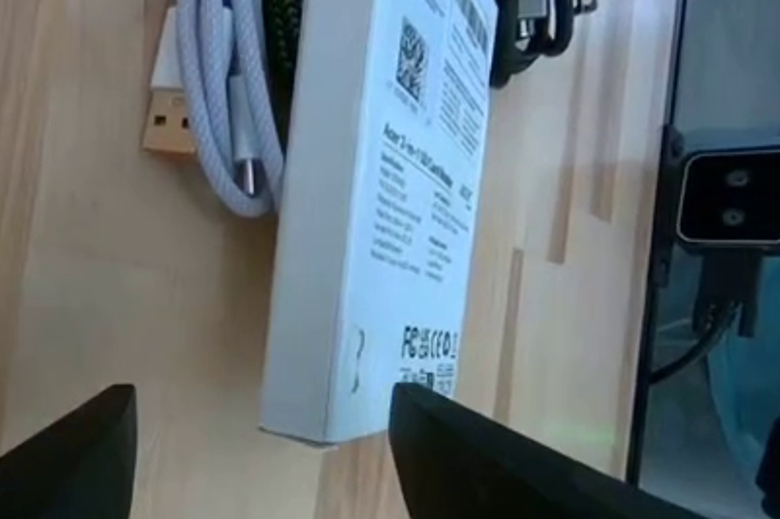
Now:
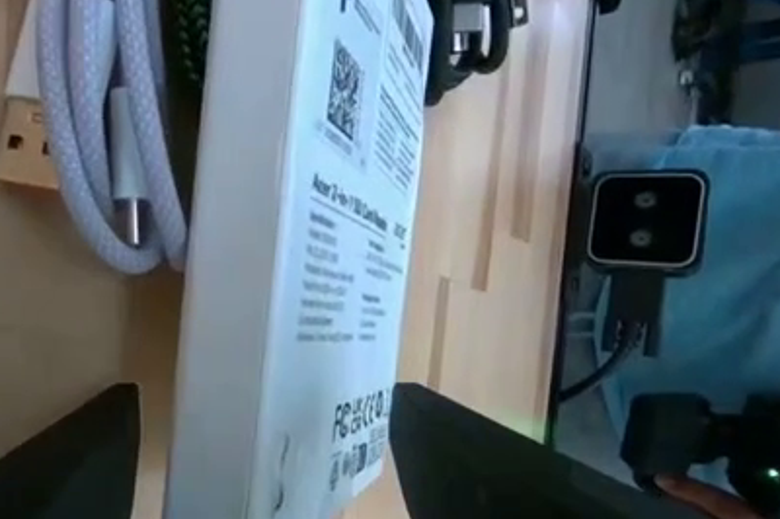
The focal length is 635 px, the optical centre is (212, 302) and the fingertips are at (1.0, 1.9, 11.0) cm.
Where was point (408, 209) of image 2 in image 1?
[473, 175]
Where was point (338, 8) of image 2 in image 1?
out of view
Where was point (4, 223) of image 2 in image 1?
[152, 182]
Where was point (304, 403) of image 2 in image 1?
[377, 312]
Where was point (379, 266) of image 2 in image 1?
[444, 217]
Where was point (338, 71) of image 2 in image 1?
[405, 43]
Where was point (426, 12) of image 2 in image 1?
[489, 0]
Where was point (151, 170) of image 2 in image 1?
[262, 136]
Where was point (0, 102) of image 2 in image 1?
[147, 92]
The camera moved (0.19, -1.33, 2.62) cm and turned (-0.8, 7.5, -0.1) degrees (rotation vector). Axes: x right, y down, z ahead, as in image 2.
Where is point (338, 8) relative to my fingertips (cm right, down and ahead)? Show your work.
Same point in image 1: out of view, so can't triangulate
Depth by eye ≈ 9.5 cm
Right of the camera = (x - centre x) * depth / focal length = (338 - 212) * 9.5 / 635 = 1.9 cm
Down from the camera = (y - centre y) * depth / focal length = (8 - 302) * 9.5 / 635 = -4.4 cm
Offset = (right, down, depth) - fingertips = (1.9, -4.4, 9.5) - (1.0, 1.9, 11.0) = (0.9, -6.3, -1.5) cm
Between the fingers? no
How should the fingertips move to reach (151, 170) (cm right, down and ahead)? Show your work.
Same point in image 1: (262, 136)
Lens distortion: small
Corrected for the turn = (262, 136) rotated by (0.8, -7.5, 0.1) degrees = (179, 127)
Disparity in y = 127 - 170 = -43 px
Pixels from centre = 127 - 302 = -175 px
Depth = (focal length * move down - pixels from centre * move ahead) / disparity = (635 * (-1.33) - (-175) * 2.62) / (-43) = (-844.55 - (-458.5)) / (-43) = -386.05 / (-43) = 9.0 cm
Right of the camera = (x - centre x) * depth / focal length = (151 - 212) * 9.0 / 635 = -0.9 cm
Down from the camera = (y - centre y) * depth / focal length = (170 - 302) * 9.0 / 635 = -1.9 cm
Offset = (right, down, depth) - fingertips = (-0.9, -1.9, 9.0) - (1.0, 1.9, 11.0) = (-1.9, -3.8, -2.0) cm
Between the fingers? no
